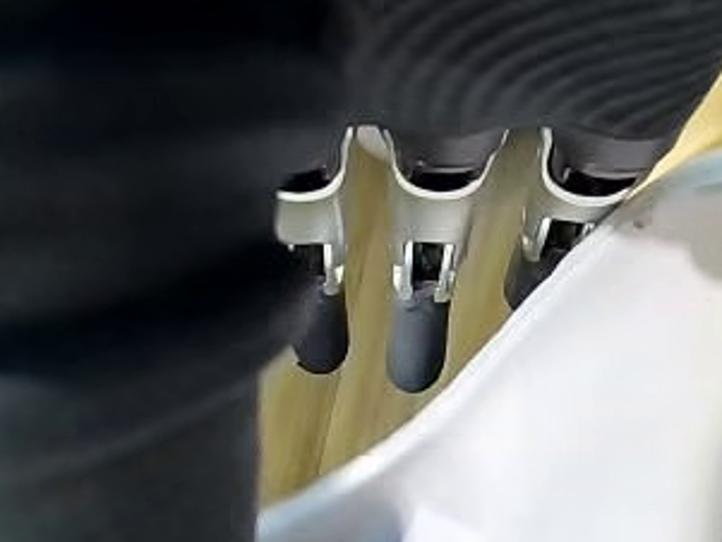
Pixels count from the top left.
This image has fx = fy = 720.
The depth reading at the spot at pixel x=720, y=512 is 109 mm.
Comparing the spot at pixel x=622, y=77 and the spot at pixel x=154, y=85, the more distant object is the spot at pixel x=622, y=77.
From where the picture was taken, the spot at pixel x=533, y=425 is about 134 mm away.
